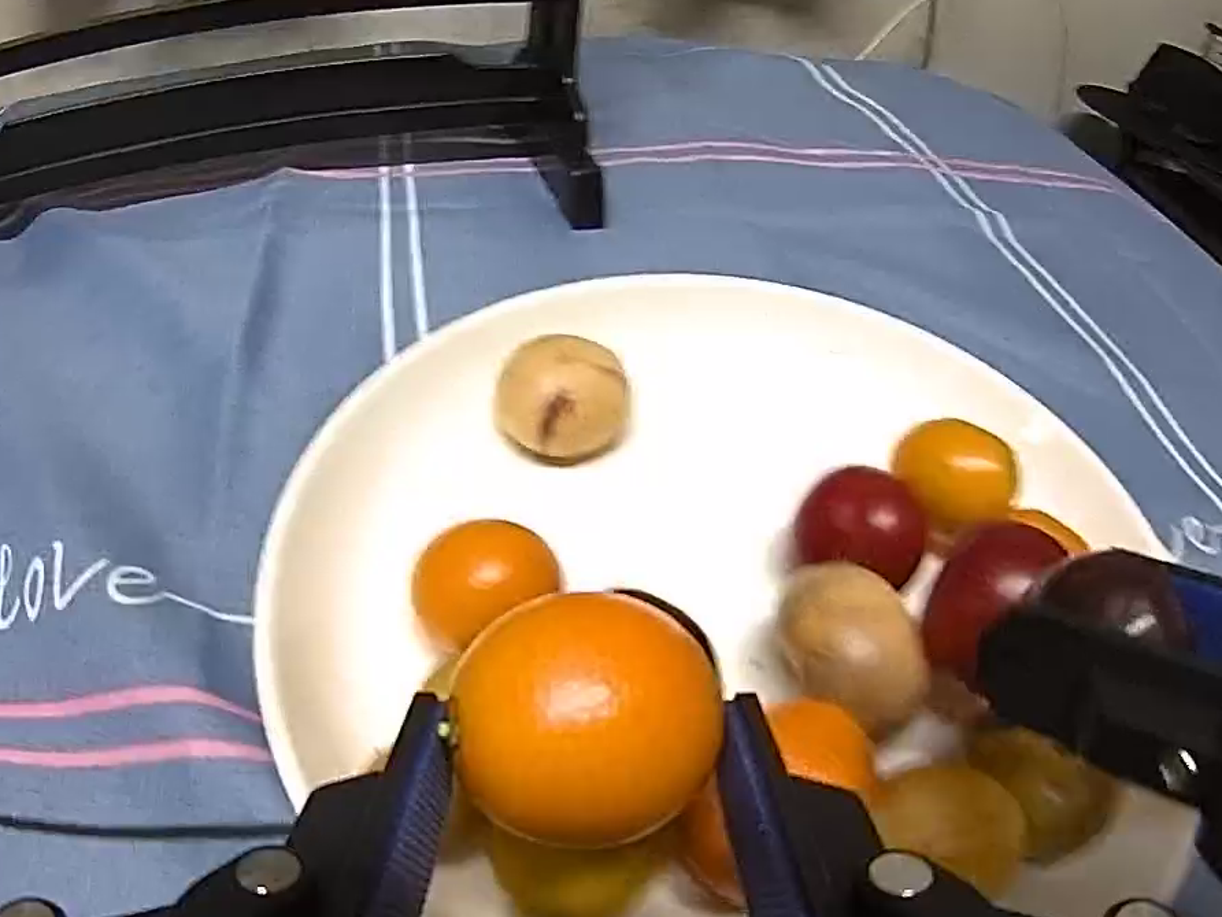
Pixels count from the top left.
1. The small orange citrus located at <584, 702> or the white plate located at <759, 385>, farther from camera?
Looks like the white plate.
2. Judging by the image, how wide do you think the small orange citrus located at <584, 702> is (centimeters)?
3.7 cm
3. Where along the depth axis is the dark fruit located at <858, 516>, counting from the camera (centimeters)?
20.7 cm.
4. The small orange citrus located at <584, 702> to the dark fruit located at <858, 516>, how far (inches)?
approx 4.9 in
